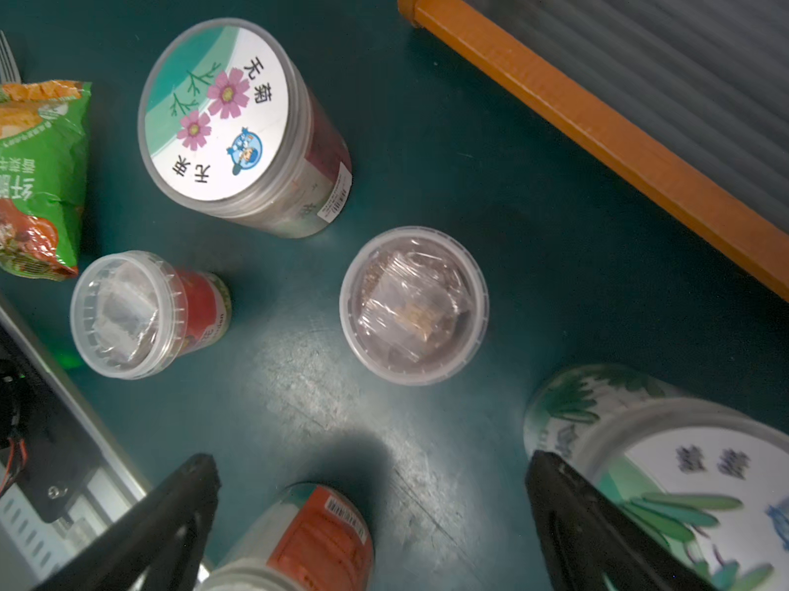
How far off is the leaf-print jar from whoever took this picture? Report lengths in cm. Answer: 11.3
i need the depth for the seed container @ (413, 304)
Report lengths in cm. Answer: 15.9
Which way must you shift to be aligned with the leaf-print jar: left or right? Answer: right
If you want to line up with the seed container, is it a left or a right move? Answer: right
